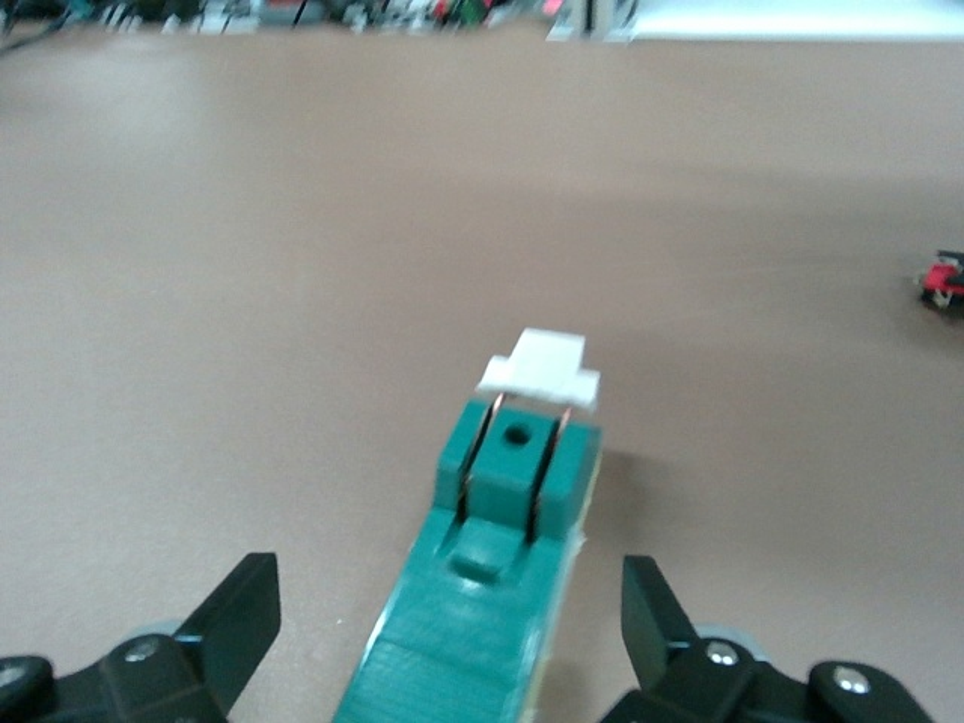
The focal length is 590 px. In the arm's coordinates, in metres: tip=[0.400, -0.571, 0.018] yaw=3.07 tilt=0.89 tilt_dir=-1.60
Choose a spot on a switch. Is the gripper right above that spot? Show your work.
Switch: pixel (482, 603)
Going straight down, the gripper lands at: (450, 588)
Error right in the picture ≈ 0.009 m
Error up in the picture ≈ -0.006 m
Picture right, in the arm's axes = (cos(yaw), sin(yaw)) = (cos(3.07), sin(3.07)) = (-0.997, 0.072)
Picture up, in the arm's axes = (-sin(yaw), cos(yaw)) = (-0.072, -0.997)
Move = error right * picture right + error up * picture up = 0.009 * (-0.997, 0.072) + (-0.006) * (-0.072, -0.997) = (-0.009, 0.007) m
Goal = tip + move = (0.400, -0.571) + (-0.009, 0.007) = (0.391, -0.564) m
Distance to move = sqrt((-0.009)^2 + 0.007^2) = 0.011 m
Lined up (within 0.02 m)? 0.011 < 0.02, so yes
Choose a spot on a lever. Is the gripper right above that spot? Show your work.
Lever: pixel (539, 369)
Going straight down, the gripper lands at: (450, 588)
Error right in the picture ≈ 0.031 m
Error up in the picture ≈ 0.070 m
Picture right, in the arm's axes = (cos(yaw), sin(yaw)) = (cos(3.07), sin(3.07)) = (-0.997, 0.072)
Picture up, in the arm's axes = (-sin(yaw), cos(yaw)) = (-0.072, -0.997)
Move = error right * picture right + error up * picture up = 0.031 * (-0.997, 0.072) + 0.070 * (-0.072, -0.997) = (-0.036, -0.068) m
Goal = tip + move = (0.400, -0.571) + (-0.036, -0.068) = (0.364, -0.639) m
Distance to move = sqrt((-0.036)^2 + (-0.068)^2) = 0.077 m
Lined up (within 0.02 m)? 0.077 >= 0.02, so no
